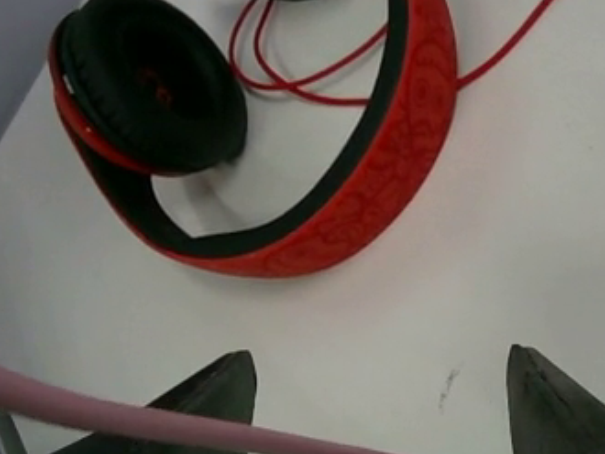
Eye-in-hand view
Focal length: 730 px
Estimate the camera's range to point (118, 297). Use metres. Answer in a sentence.
Point (118, 297) sits about 0.391 m away.

What's the camera depth reading for point (407, 198) in metres? Answer in a sentence.
It's roughly 0.272 m from the lens.

what depth is point (87, 383) at
Use metres. Answer in a sentence.
Point (87, 383) sits about 0.383 m away.

What's the depth to point (303, 46) in metres? Answer in a sentence.
The depth is 0.351 m.

Is point (347, 96) located more distant from the camera compared to point (374, 264)?
Yep

Could you estimate how far point (329, 174) is from the camera in metres? Tell me briefly.
0.257 m from the camera.

